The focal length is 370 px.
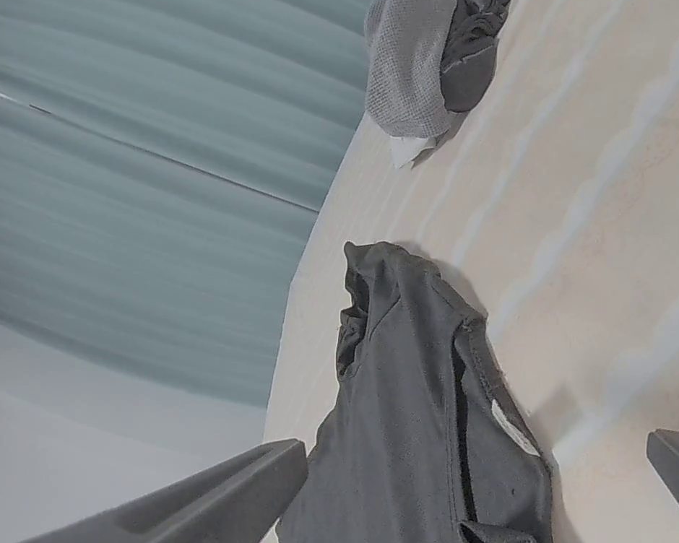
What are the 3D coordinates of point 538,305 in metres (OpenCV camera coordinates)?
(0.090, 0.017, 0.155)

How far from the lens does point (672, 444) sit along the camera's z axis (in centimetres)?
6.0

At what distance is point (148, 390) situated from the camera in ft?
8.123

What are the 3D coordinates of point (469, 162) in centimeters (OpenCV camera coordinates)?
(9.8, -8.6, 27.1)

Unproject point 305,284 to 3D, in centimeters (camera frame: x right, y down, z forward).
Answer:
(-10.2, 4.1, 117.1)

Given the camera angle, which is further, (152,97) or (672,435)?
(152,97)

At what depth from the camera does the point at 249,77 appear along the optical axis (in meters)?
1.509

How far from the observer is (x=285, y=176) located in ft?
5.780

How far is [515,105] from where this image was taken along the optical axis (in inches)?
8.88

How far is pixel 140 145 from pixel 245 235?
66.6cm

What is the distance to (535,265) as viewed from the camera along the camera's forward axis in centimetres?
16.5

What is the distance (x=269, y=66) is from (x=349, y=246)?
133.4cm

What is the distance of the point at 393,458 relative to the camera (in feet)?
0.799

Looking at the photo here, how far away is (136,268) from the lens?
2137 mm

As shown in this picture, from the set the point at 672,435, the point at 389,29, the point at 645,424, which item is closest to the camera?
the point at 672,435

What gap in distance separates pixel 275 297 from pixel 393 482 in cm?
204.2

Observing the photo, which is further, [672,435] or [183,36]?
[183,36]

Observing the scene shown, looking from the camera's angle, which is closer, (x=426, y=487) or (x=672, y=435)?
(x=672, y=435)

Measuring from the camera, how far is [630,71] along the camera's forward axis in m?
0.125

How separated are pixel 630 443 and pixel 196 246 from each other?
2.138 meters

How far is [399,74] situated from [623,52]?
202mm

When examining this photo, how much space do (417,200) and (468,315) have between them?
0.640 ft

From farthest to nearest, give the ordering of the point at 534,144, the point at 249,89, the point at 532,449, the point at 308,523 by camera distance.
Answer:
the point at 249,89, the point at 308,523, the point at 534,144, the point at 532,449
